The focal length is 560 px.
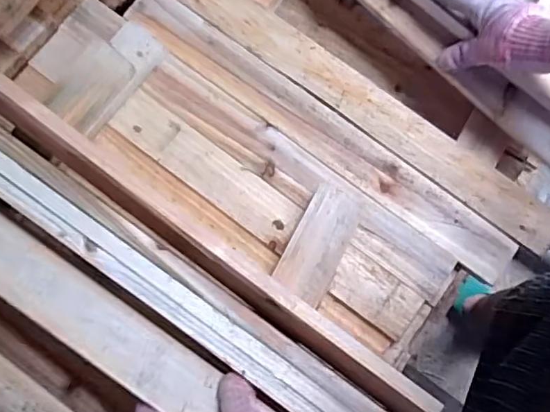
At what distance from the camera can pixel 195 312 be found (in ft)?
1.610

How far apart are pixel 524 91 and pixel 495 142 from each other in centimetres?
7.0

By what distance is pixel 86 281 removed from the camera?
513mm

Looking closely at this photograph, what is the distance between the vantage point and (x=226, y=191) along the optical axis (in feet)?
1.941

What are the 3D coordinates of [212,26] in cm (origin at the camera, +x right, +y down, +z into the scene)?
(-6.9, -20.2, 62.2)

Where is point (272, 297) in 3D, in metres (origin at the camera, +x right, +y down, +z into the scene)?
(-0.001, 0.079, 0.490)

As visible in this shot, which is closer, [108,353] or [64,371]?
[108,353]

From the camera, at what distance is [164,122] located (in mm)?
608

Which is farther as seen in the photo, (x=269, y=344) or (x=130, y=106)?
(x=130, y=106)

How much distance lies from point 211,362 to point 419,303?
0.700ft

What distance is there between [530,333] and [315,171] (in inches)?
12.89

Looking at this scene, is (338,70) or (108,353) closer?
(108,353)

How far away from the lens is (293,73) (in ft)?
1.984

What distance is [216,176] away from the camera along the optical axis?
595mm

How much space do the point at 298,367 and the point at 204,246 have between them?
0.133 metres

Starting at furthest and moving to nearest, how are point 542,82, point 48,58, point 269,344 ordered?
point 48,58 > point 542,82 > point 269,344

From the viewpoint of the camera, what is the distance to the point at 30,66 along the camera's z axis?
62.3 cm

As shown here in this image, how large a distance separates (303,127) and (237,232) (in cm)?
13.1

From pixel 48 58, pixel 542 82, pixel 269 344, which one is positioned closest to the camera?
pixel 269 344

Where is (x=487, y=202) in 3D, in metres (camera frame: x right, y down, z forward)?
(0.223, -0.003, 0.565)

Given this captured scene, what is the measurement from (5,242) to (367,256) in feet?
1.097

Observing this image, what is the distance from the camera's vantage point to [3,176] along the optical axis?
520 millimetres

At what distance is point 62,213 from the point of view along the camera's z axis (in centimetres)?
51.2
